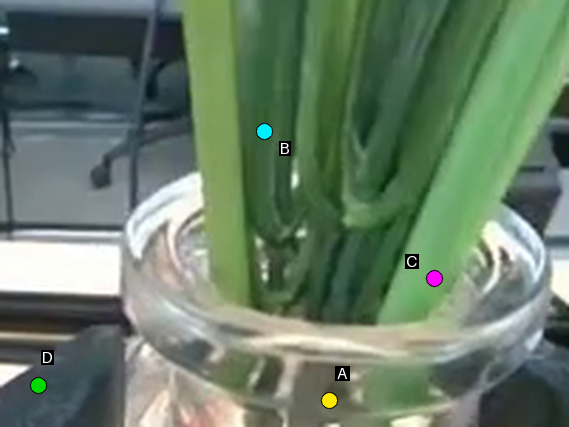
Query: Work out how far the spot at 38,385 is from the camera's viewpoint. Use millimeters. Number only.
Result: 85
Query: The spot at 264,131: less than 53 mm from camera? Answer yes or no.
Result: no
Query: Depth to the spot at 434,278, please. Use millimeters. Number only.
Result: 88
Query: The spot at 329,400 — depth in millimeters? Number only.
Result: 88
